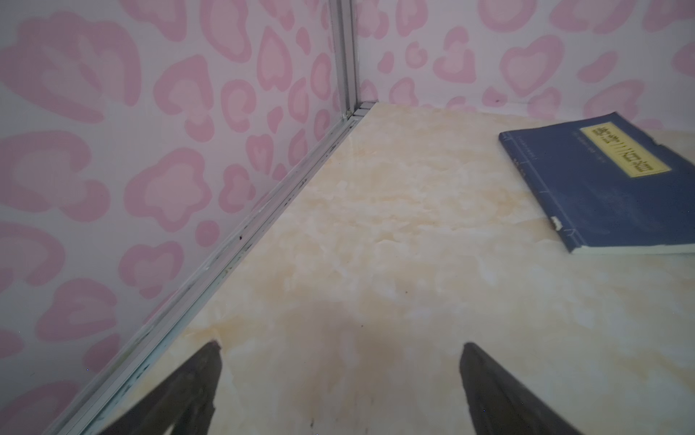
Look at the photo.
What's the depth to the point at (54, 216) in centimeters?
19.4 cm
Tell me the distance between the point at (361, 205) and the point at (327, 199). I need it in centimeters.
4.4 cm
Say how far the point at (576, 14) is from the point at (202, 222). I need it in centimeters.
53.6 cm
Please tell me the depth of the point at (361, 205) as seen from the camera. I need it in centimeters.
29.2 cm
Depth reading at the point at (559, 284) in centimeters?
20.0 cm
The point at (610, 127) is how far from the camera in centimeters?
29.1 cm
Give an estimate of the distance between the point at (610, 127) and the point at (54, 216). I need it in centimeters.
57.1 cm
